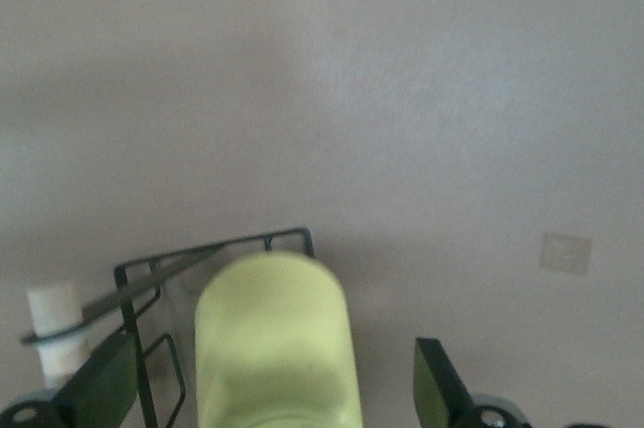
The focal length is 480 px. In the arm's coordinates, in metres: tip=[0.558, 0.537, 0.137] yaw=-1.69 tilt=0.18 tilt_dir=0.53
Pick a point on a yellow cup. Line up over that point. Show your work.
Yellow cup: at (277, 356)
Spot straight below the gripper: (283, 338)
Gap right in the image: about -0.002 m
Gap up in the image: about -0.005 m
Image right, in the arm's axes = (cos(yaw), sin(yaw)) = (cos(-1.69), sin(-1.69)) = (-0.119, -0.993)
Image up, in the arm's axes = (-sin(yaw), cos(yaw)) = (0.993, -0.119)
Move = gap right * image right + gap up * image up = -0.002 * (-0.119, -0.993) + (-0.005) * (0.993, -0.119) = (-0.005, 0.003) m
Target = tip + move = (0.558, 0.537) + (-0.005, 0.003) = (0.553, 0.540) m
Distance to move = sqrt((-0.005)^2 + 0.003^2) = 0.006 m
Lined up before moving (within 0.02 m)? 0.006 < 0.02, so yes
